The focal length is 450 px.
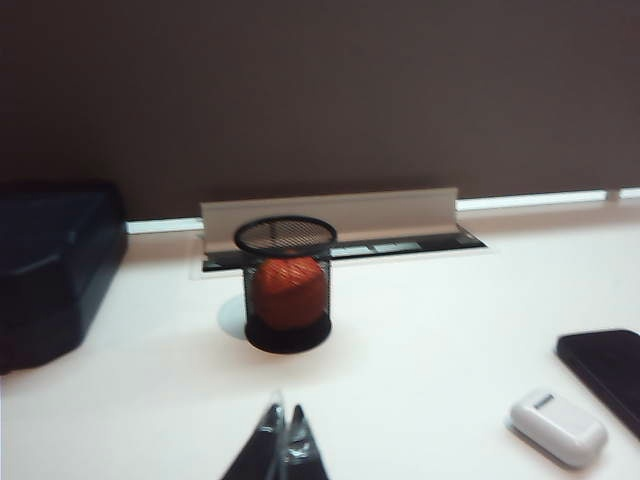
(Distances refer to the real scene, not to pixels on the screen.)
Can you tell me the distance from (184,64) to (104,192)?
0.596 ft

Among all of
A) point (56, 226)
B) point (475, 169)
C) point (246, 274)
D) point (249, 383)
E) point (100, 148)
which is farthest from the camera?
point (475, 169)

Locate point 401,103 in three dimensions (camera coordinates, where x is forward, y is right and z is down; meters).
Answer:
(0.630, 0.101, -0.191)

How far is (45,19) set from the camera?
504 mm

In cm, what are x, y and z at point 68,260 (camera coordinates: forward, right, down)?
(39.1, -22.2, 1.6)

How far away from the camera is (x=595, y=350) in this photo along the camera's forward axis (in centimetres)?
38.4

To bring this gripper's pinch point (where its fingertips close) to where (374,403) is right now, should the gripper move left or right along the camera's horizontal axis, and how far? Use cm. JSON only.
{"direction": "right", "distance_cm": 4.4}

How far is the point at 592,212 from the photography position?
0.736m

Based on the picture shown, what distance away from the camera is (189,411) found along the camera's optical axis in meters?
0.336

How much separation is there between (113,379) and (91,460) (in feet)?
0.265

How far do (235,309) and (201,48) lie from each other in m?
0.320

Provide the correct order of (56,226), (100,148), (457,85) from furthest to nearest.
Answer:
(457,85) → (100,148) → (56,226)

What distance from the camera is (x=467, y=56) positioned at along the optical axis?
62.1 centimetres

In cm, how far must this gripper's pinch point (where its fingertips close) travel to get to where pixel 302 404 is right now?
26.2

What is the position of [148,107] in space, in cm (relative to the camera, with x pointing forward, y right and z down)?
(56.7, -22.4, -16.6)

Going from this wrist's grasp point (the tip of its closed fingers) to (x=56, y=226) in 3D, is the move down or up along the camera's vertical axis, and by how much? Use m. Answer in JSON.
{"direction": "up", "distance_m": 0.052}

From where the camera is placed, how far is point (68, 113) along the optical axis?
1.812 feet

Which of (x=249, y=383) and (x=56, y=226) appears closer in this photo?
(x=249, y=383)

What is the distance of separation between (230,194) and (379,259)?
230mm

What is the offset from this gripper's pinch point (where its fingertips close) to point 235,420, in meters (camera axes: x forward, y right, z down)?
(0.233, -0.058, 0.091)

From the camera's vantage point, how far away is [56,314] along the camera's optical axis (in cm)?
38.1

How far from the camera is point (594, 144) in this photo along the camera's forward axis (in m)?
0.721

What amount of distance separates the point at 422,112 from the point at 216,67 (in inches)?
11.18

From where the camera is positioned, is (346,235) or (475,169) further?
(475,169)

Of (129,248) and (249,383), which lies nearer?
(249,383)

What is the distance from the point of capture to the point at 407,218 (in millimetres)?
668

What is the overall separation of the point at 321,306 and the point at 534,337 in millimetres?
199
